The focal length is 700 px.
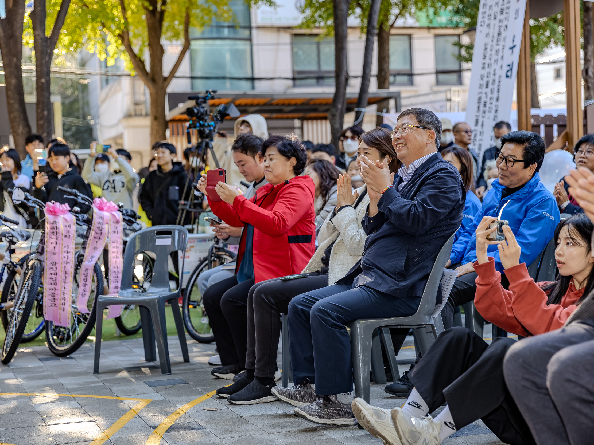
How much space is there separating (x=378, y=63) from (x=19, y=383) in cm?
1660

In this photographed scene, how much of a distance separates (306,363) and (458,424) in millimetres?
1270

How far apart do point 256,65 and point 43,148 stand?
1652cm

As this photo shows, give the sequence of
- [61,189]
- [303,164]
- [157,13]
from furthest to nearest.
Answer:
[157,13]
[61,189]
[303,164]

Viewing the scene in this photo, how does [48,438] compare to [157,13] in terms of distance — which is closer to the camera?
[48,438]

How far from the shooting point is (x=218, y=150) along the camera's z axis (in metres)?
8.88

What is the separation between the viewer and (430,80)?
26.6 meters

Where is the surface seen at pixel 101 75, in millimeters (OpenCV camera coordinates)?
(-8232, -6165, 29573)

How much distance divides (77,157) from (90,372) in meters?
4.57

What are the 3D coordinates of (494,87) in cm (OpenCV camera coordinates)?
(240, -163, 854)

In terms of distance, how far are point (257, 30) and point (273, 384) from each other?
71.9 ft

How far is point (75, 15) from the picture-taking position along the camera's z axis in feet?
53.6

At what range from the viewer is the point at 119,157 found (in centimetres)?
935

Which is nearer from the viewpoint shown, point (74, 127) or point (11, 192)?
point (11, 192)

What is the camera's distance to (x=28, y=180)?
8051mm

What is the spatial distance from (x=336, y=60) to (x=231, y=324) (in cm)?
820

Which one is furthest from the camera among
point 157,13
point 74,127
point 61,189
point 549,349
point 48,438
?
point 74,127

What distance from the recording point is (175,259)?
7705 mm

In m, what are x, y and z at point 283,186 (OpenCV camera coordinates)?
(-0.08, -0.23, 4.55)

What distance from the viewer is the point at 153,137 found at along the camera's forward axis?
52.3 feet

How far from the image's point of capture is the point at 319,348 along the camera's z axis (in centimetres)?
362

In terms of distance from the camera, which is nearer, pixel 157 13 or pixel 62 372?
pixel 62 372

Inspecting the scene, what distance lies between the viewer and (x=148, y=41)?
15.8 metres
